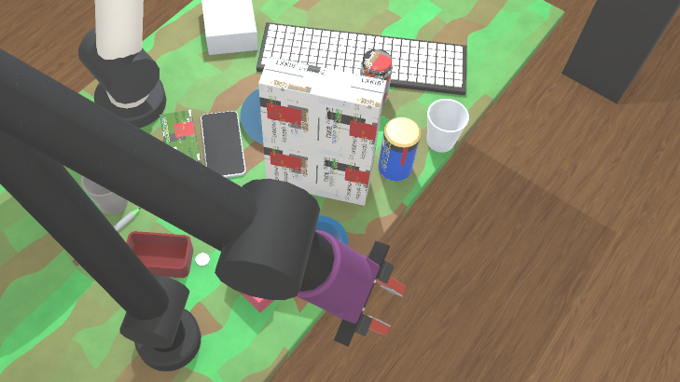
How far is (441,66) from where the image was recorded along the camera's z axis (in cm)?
147.4

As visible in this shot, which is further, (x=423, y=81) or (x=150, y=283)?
(x=423, y=81)

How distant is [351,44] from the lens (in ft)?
4.901

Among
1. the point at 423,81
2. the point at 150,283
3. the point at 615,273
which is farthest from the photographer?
the point at 615,273

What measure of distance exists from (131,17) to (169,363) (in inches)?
22.75

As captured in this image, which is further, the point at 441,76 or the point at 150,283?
the point at 441,76

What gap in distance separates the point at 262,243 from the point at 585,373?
1.615m

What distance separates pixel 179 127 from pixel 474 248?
113.9 cm

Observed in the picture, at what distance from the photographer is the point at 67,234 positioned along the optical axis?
79.5 cm

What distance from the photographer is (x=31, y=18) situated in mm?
2540

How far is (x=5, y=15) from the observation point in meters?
2.541

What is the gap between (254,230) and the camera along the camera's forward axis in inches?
24.07

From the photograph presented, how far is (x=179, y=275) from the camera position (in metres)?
1.208

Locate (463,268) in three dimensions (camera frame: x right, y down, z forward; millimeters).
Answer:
(370, 234, 2105)

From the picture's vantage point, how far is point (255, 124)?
54.48 inches

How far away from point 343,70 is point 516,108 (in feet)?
3.759

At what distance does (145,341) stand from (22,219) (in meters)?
0.399

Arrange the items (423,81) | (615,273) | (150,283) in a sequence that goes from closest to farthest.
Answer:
(150,283)
(423,81)
(615,273)

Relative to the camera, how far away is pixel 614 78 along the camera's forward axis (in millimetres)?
2393

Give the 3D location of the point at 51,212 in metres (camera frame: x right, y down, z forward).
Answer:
(-0.309, 0.024, 0.758)

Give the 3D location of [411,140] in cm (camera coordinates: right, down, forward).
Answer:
(12.7, -9.0, 124.3)

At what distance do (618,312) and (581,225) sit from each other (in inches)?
11.61
